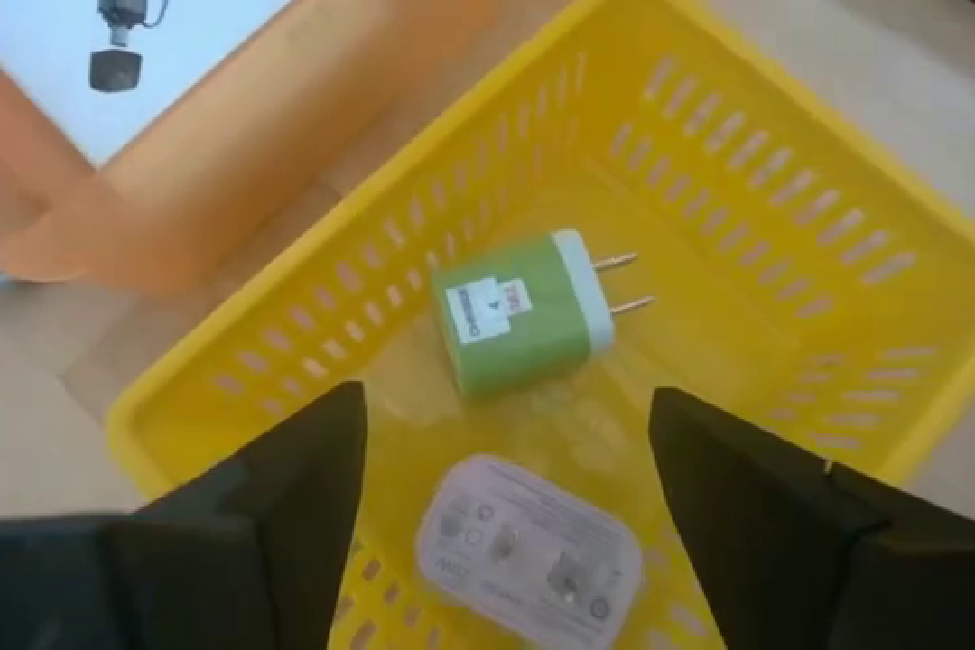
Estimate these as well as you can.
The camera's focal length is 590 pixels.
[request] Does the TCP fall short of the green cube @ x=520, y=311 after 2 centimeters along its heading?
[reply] Yep.
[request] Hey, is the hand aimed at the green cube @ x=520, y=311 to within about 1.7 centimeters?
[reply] Yep.
